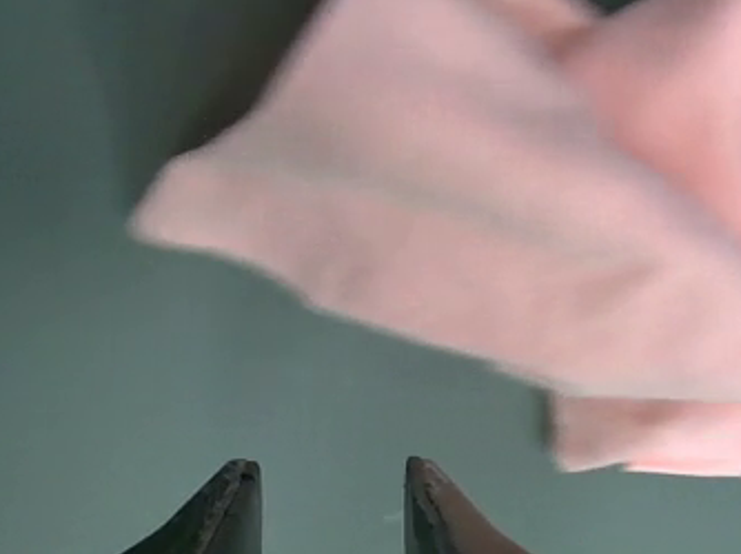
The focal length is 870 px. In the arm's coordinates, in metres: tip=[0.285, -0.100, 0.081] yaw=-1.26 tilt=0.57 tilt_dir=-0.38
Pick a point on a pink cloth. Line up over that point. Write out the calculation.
Pink cloth: pixel (719, 140)
Where the gripper would land: (222, 334)
Gap right in the picture ≈ 0.113 m
Gap up in the picture ≈ 0.042 m
Picture right, in the arm's axes = (cos(yaw), sin(yaw)) = (cos(-1.26), sin(-1.26)) = (0.306, -0.952)
Picture up, in the arm's axes = (-sin(yaw), cos(yaw)) = (0.952, 0.306)
Move = gap right × picture right + gap up × picture up = 0.113 × (0.306, -0.952) + 0.042 × (0.952, 0.306) = (0.075, -0.095) m
Target = tip + move = (0.285, -0.100) + (0.075, -0.095) = (0.360, -0.195) m
Distance to move = √(0.075² + (-0.095)²) = 0.121 m
Lined up before the move (within 0.02 m)? 0.121 ≥ 0.02, so no
